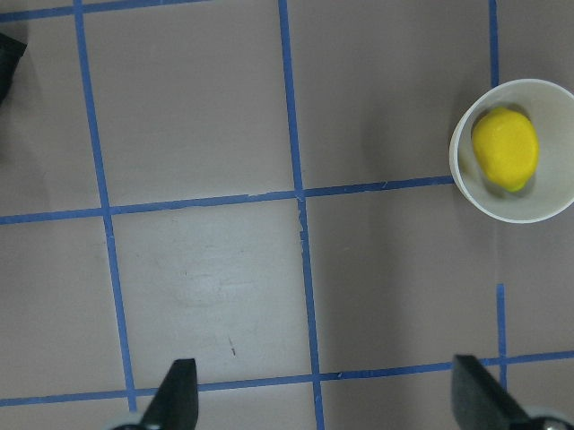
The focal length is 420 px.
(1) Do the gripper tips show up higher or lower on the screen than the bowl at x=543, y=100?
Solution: lower
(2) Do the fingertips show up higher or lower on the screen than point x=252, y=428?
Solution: higher
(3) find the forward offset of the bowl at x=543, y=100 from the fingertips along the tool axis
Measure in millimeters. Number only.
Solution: 313
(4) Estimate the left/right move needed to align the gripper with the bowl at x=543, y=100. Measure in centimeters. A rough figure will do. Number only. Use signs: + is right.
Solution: +26
